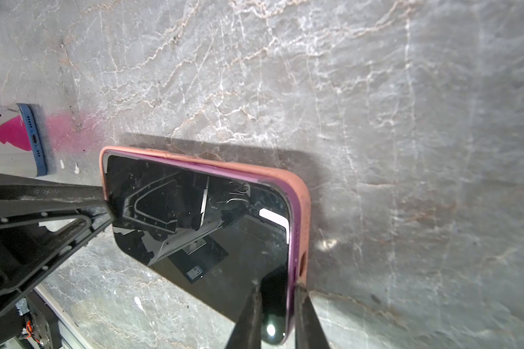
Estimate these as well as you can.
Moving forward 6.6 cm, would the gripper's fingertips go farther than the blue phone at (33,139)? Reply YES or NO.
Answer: NO
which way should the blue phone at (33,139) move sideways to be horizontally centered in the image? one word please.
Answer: right
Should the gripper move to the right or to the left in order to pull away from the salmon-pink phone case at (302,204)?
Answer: left
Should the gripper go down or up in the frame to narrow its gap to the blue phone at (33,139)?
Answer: up
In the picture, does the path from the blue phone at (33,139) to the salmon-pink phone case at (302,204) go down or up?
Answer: down
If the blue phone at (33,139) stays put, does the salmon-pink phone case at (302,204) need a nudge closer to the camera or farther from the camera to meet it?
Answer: farther
